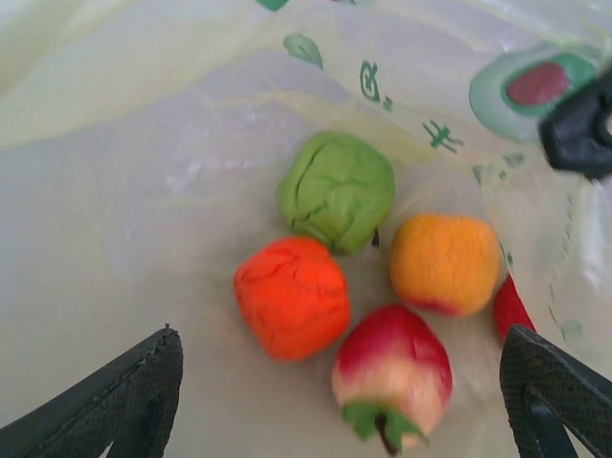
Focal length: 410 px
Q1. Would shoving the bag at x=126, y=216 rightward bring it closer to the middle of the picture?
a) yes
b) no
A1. a) yes

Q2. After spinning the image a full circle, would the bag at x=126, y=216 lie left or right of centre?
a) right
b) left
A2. b) left

